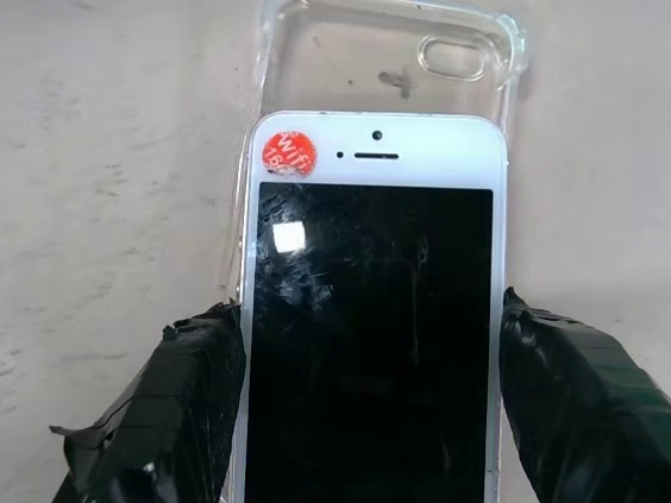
dist the red sticker located at (289,151) to the white smartphone located at (365,454)? No need to be exact.
Answer:
Straight line: 64 millimeters.
Before I do anything, I need to know how wide the red sticker located at (289,151) is. No need to be exact.
Answer:
11 millimeters or so.
i need the depth for the red sticker located at (289,151)
No need to be exact.
Answer:
It's about 98 millimeters away.
what depth is the white smartphone located at (365,454) at
No need to be exact.
Answer:
Somewhere near 94 millimeters.
